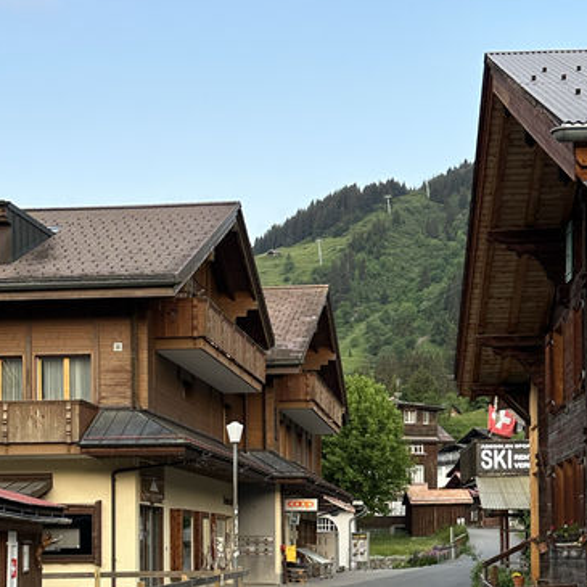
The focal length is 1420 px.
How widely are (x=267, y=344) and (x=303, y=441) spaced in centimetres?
1232

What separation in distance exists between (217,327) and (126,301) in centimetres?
290

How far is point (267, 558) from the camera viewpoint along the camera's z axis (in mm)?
47390

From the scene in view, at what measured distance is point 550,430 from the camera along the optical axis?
2780 centimetres

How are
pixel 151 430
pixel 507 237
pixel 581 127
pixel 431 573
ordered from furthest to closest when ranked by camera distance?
pixel 431 573
pixel 151 430
pixel 507 237
pixel 581 127

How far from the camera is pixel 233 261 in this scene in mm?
40172

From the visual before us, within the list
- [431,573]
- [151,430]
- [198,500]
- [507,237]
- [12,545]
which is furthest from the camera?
[431,573]

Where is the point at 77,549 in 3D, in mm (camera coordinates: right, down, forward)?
(-4946, 5874, 32615)

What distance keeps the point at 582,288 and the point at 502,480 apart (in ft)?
62.3

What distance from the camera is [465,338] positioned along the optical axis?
30.5 metres

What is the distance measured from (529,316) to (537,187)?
6.48 meters

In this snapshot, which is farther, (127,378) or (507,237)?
(127,378)

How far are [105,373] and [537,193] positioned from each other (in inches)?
530

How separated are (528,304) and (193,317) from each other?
9.03 metres

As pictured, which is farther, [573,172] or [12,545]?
[12,545]

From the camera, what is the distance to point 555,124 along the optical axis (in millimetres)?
13887

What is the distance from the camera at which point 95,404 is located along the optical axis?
32782 millimetres

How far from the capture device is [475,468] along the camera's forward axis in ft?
133

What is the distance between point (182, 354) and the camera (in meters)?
35.0

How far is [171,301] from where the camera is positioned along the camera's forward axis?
34208mm

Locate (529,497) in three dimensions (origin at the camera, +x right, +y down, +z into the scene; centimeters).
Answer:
(614, 531, 3636)

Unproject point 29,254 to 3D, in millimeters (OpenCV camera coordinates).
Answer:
(-6425, -930, 35103)

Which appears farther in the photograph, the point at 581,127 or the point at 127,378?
the point at 127,378
